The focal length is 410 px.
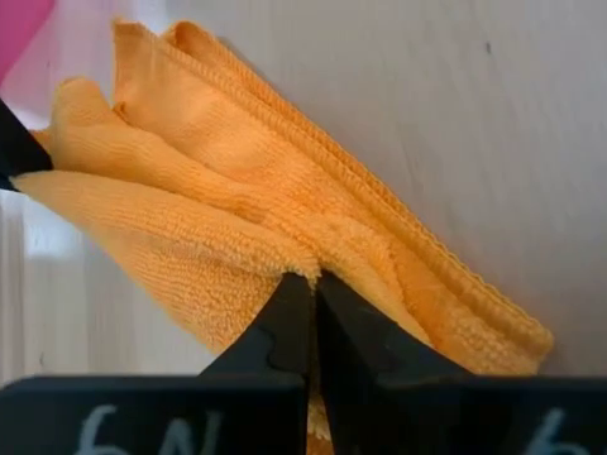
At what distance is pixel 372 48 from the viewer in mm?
131

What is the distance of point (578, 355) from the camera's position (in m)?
0.095

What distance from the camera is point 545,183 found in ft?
0.330

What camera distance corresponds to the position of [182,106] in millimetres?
163

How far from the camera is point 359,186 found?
0.123 m

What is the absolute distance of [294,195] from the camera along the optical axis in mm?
131

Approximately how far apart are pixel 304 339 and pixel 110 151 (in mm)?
132

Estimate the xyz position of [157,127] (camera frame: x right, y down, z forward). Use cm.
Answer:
(-6.3, -4.3, 17.2)

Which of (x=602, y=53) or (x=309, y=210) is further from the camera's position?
(x=309, y=210)

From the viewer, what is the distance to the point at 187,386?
0.035 meters

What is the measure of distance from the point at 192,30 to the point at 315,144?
82 mm

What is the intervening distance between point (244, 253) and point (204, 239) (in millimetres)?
15

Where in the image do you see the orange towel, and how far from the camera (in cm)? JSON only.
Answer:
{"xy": [290, 216], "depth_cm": 12.2}

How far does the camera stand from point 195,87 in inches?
6.34

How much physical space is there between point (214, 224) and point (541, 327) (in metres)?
0.090

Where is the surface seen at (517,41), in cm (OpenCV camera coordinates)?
(5.5, -4.8, 10.8)

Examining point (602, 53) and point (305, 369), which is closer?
point (305, 369)

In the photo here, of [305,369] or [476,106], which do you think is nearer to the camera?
[305,369]

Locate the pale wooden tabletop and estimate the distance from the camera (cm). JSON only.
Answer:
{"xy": [479, 114], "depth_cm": 11.1}
